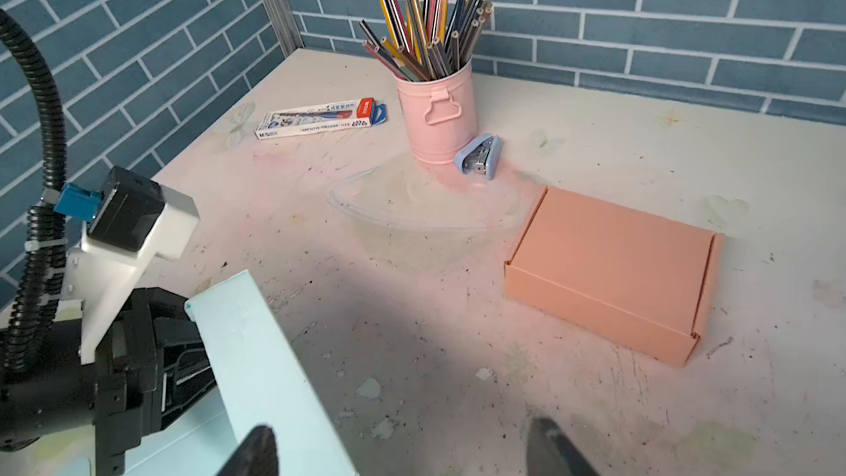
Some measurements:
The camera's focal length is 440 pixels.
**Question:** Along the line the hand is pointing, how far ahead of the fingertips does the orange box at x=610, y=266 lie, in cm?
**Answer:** 24.1 cm.

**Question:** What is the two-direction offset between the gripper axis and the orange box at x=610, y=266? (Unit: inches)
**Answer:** Right by 7.3 in, down by 5.1 in.

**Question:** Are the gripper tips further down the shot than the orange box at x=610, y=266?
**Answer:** Yes.

